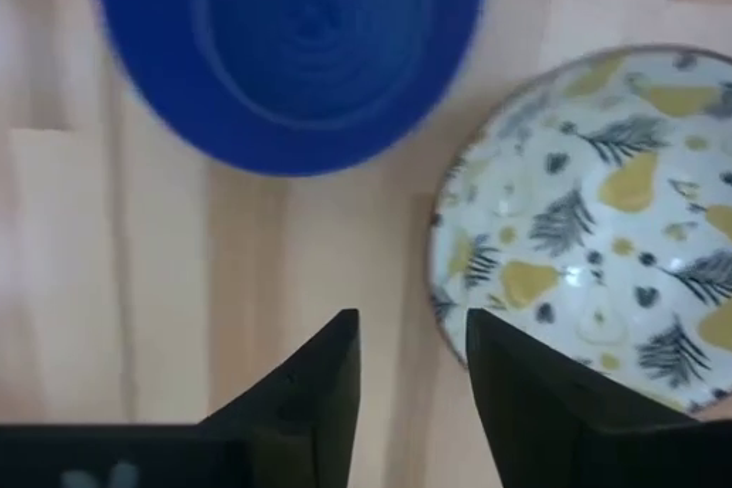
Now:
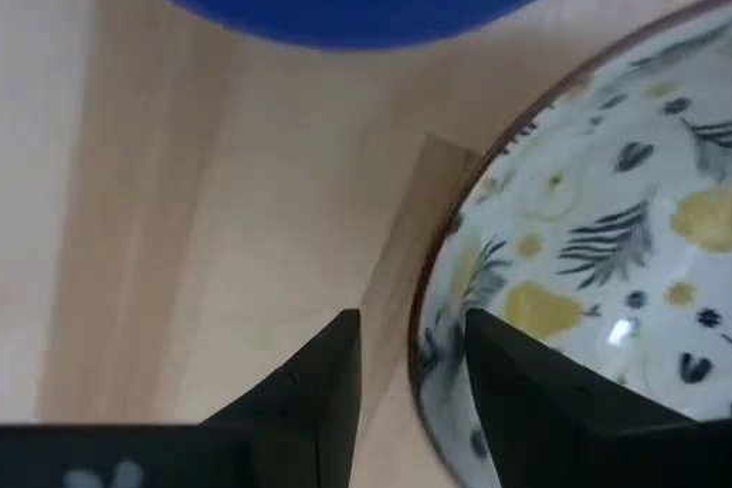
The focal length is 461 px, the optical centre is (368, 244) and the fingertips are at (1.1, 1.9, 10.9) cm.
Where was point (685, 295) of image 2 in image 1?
[626, 246]
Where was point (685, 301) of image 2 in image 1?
[627, 250]
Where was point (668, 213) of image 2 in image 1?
[595, 194]
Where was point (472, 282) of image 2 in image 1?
[470, 262]
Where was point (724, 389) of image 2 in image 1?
[669, 306]
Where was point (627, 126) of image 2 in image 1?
[543, 145]
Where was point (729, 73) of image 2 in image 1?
[585, 104]
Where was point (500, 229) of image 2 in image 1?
[480, 226]
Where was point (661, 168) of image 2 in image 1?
[579, 165]
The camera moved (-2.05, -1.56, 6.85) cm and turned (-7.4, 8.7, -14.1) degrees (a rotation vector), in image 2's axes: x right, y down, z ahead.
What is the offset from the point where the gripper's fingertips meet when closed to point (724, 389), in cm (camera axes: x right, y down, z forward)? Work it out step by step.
Same point in image 1: (669, 306)
Lens distortion: small
Corrected for the turn = (669, 306) rotated by (7.4, -8.7, 14.1) degrees = (560, 301)
Shift in x = 560 - 724 = -164 px
Pixels from centre = 560 - 368 = 192 px
Depth = (focal length * move right - pixels from centre * move ahead) / shift = (461 * (-2.05) - 192 * 6.85) / (-164) = (-945.05 - 1315.2) / (-164) = -2260.25 / (-164) = 13.8 cm
Right of the camera: about 10.8 cm
Down from the camera: about 4.4 cm
From the fingertips = (right, down, depth) - fingertips = (10.8, 4.4, 13.8) - (1.1, 1.9, 10.9) = (9.7, 2.5, 2.9) cm
Would the fingertips close on that exact spot? no
